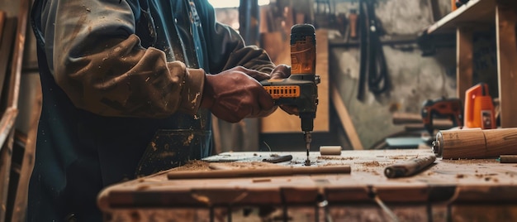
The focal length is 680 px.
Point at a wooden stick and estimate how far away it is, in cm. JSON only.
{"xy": [259, 171], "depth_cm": 116.0}
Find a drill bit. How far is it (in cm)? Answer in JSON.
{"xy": [307, 145], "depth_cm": 153.0}
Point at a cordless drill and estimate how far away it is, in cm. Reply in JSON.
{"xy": [299, 80], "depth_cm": 147.6}
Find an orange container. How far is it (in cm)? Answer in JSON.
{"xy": [479, 108], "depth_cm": 210.6}
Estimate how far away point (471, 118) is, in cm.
212.9
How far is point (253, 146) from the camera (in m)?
2.967
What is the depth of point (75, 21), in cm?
128.4
